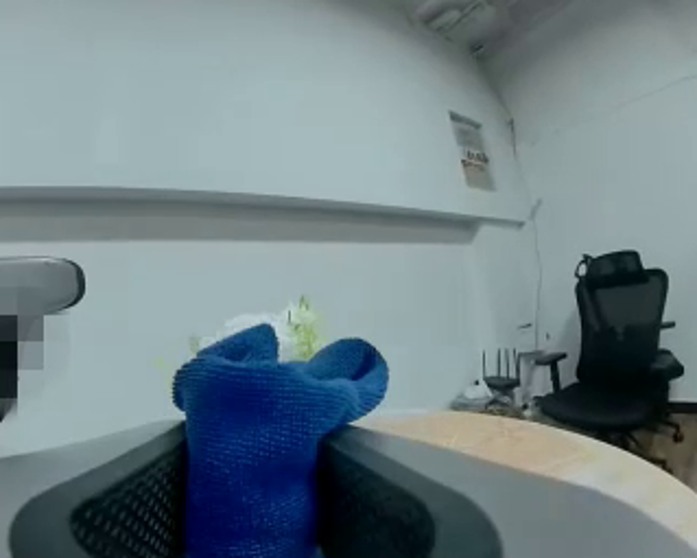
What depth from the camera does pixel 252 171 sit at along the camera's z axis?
45.96 inches

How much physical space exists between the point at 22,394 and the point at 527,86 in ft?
11.918

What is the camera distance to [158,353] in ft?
3.362

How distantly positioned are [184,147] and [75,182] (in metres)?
0.401

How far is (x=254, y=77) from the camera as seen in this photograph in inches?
48.06

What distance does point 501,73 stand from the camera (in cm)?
254.3

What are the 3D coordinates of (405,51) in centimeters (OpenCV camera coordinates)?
(43.8, -147.4, 193.5)

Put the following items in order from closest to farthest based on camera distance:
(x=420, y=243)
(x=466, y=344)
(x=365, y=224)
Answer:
(x=365, y=224) < (x=420, y=243) < (x=466, y=344)

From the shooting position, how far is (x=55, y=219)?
2.715 ft

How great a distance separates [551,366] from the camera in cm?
161.6

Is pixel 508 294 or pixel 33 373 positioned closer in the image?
pixel 33 373

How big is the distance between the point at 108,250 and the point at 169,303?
0.969 ft

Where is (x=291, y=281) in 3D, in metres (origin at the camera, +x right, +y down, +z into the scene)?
(-0.241, 0.010, 1.394)

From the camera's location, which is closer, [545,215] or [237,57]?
[237,57]

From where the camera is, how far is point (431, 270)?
1971 mm

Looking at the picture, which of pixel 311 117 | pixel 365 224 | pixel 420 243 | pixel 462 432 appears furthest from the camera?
pixel 420 243

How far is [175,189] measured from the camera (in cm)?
97.9

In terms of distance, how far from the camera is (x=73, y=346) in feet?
2.759

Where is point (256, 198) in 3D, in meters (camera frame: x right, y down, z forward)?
(-0.347, -0.315, 1.207)

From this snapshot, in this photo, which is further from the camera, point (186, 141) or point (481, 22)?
point (481, 22)

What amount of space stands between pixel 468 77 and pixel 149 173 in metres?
2.558

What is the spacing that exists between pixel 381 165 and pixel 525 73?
1.899m

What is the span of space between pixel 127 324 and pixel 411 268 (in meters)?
1.447
